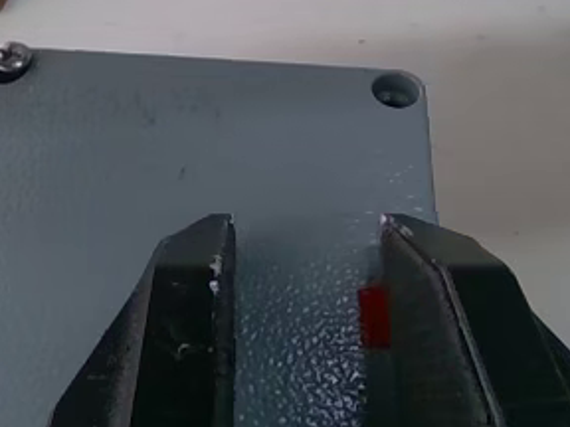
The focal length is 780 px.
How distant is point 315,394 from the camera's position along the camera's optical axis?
93 mm

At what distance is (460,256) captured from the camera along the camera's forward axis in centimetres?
8.6

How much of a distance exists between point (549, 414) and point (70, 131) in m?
0.077

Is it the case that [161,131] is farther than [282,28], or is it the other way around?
[282,28]

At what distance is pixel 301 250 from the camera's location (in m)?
0.105

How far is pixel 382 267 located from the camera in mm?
104

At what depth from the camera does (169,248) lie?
0.294 ft

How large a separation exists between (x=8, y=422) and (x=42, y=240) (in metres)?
0.025

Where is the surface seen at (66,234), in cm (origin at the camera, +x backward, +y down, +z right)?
(-10.4, 0.3, -3.0)

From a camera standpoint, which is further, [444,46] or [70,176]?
[444,46]

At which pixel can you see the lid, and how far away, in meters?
(175, 159), 0.113 meters

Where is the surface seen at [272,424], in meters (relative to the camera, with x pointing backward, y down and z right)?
(-0.091, 0.024, -0.002)

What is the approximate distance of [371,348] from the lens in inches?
3.84

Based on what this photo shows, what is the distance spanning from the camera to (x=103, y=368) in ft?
0.242

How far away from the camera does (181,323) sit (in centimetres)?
7.5

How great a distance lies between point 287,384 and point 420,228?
0.083 ft

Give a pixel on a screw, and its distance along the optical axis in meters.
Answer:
(4, 64), 0.120 meters

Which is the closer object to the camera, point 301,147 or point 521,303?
point 521,303

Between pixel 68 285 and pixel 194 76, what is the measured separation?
0.040m
